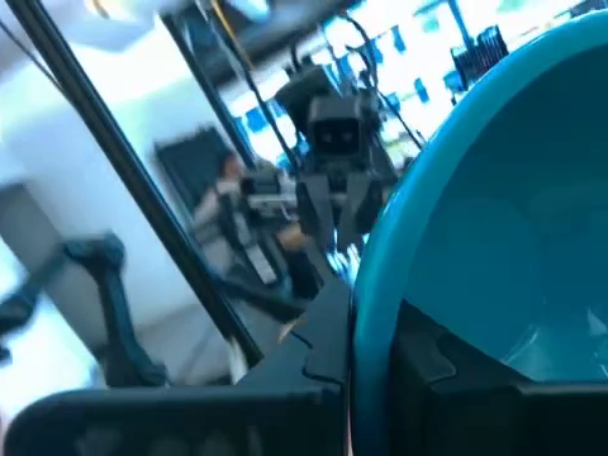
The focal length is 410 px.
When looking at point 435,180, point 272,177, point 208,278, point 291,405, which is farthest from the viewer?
point 208,278

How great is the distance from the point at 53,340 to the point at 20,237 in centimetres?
93.1

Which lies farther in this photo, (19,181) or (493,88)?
(19,181)

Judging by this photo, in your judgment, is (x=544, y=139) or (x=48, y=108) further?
(x=48, y=108)

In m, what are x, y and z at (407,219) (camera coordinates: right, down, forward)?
(0.020, -0.002, 0.078)

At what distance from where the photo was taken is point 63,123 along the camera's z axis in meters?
3.689

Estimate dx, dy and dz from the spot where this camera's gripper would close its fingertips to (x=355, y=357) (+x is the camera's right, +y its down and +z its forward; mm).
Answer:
(-7, 7, -30)

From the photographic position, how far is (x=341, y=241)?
1.048ft

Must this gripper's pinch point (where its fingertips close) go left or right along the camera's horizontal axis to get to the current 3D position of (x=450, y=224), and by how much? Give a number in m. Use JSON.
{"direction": "right", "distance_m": 0.029}

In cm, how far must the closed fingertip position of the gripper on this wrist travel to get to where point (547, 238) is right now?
7.5

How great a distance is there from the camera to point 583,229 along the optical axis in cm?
13.5

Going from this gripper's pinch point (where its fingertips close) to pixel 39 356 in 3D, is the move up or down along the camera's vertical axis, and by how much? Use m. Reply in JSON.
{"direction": "down", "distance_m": 1.048}

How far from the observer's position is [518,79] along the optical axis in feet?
0.264

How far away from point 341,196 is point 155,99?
3.516 meters

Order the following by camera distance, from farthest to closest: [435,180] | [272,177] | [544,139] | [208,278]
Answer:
[208,278] > [272,177] > [544,139] > [435,180]

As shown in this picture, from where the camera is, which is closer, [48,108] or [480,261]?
[480,261]

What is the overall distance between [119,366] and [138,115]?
3.078 meters

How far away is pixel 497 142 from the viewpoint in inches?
4.73

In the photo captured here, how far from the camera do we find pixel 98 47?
338.1 cm

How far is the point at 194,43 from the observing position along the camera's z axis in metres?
3.375

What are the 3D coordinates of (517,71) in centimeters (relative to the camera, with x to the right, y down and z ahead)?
(4.3, -3.2, 8.0)

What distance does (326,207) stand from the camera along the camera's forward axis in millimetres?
347

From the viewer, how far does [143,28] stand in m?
3.355

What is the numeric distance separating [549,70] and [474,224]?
0.056 meters

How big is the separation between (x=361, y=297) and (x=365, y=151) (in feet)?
0.999

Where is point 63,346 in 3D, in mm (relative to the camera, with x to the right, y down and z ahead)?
(-2088, 1032, 3693)

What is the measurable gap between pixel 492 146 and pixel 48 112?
4.311m
